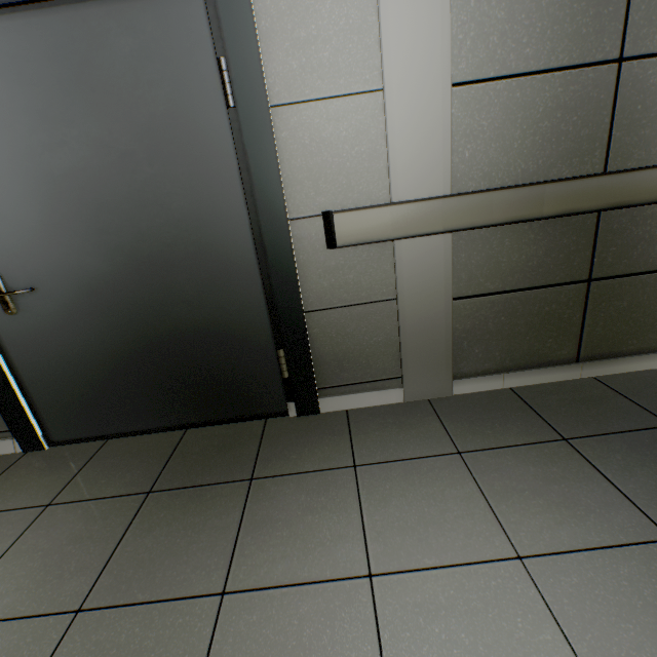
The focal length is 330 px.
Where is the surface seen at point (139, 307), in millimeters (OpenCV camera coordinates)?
(-1016, -113, 1762)

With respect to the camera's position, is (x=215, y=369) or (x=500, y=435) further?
(x=215, y=369)

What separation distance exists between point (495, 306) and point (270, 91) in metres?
1.56

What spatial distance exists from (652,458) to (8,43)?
320 centimetres

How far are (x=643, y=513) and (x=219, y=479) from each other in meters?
1.72

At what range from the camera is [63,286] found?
171cm

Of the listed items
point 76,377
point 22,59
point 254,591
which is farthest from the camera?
point 76,377

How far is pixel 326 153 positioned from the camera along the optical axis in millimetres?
1554

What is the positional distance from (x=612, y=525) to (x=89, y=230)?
251 cm

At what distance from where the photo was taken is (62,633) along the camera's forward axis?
1.06 meters

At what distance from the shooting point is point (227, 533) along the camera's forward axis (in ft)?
4.34

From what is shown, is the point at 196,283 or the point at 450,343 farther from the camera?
the point at 450,343

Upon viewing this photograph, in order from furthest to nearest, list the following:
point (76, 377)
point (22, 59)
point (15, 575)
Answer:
point (76, 377), point (22, 59), point (15, 575)

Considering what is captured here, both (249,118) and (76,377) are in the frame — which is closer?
(249,118)

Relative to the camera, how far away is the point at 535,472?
4.58 ft

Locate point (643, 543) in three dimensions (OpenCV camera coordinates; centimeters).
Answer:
(104, 71, 108)

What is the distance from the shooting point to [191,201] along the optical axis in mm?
1591

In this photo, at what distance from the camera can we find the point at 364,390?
200cm

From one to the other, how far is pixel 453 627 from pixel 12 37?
8.79ft

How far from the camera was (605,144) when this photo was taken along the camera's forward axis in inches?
62.2

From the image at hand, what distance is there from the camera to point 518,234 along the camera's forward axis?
171 centimetres

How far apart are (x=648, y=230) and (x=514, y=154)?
857mm

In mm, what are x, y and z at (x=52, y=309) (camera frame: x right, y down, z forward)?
(-1471, -101, 1753)
